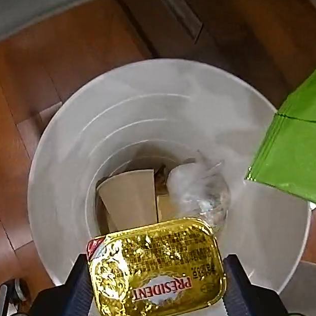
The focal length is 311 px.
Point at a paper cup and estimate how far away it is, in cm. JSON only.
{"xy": [128, 197], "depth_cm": 44.3}
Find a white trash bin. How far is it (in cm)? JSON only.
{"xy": [58, 164], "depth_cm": 29.6}
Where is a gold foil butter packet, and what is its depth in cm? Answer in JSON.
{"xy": [157, 271], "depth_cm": 10.8}
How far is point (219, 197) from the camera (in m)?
0.426
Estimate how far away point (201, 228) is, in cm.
11.5
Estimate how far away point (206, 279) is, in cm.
10.7
